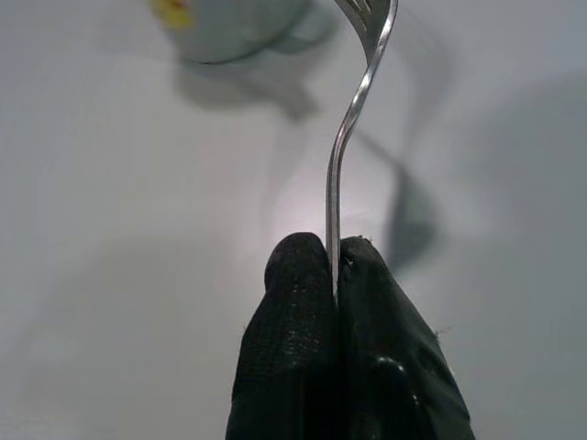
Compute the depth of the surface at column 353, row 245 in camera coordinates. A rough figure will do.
around 9 cm
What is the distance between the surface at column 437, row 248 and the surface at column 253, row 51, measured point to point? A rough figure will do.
around 14 cm
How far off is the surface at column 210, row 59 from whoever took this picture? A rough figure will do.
around 21 cm
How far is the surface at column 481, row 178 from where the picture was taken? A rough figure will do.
around 15 cm
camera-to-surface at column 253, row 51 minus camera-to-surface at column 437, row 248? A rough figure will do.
around 6 cm
